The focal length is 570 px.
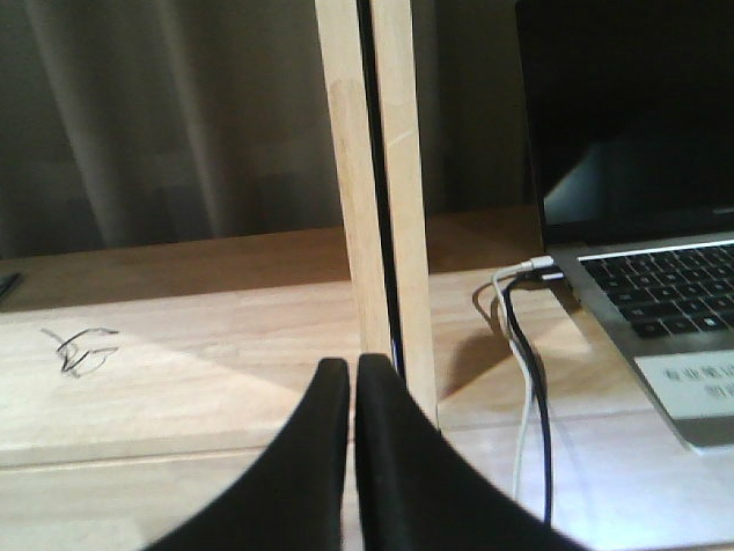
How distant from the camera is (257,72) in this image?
635 mm

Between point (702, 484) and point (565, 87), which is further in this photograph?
point (565, 87)

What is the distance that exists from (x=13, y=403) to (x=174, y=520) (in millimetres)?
142

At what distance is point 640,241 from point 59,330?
499mm

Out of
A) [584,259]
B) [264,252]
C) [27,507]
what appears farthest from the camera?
[264,252]

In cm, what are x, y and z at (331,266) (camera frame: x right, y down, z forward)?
(-3.4, -0.8, 54.4)

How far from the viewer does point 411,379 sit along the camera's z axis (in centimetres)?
35.2

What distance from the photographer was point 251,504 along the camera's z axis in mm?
69

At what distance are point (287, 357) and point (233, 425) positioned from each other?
0.232ft

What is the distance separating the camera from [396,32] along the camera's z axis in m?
0.257

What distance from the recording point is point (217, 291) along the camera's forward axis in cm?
52.3

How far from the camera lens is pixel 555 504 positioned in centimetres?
40.6

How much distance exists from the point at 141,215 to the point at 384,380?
0.661 meters

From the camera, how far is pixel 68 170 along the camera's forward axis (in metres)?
0.675

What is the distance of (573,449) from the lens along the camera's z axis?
0.383 meters

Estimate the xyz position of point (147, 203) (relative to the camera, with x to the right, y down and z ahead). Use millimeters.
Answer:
(-268, -88, 694)

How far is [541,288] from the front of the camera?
1.545 ft

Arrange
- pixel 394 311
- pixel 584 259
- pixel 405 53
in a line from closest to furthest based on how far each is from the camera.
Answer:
pixel 405 53 → pixel 394 311 → pixel 584 259

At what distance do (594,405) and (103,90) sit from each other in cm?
58.1

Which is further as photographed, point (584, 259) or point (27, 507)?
point (584, 259)

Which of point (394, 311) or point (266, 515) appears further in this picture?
point (394, 311)

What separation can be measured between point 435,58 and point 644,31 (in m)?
0.204

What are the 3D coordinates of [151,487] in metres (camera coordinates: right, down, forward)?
(-0.142, 0.139, 0.383)
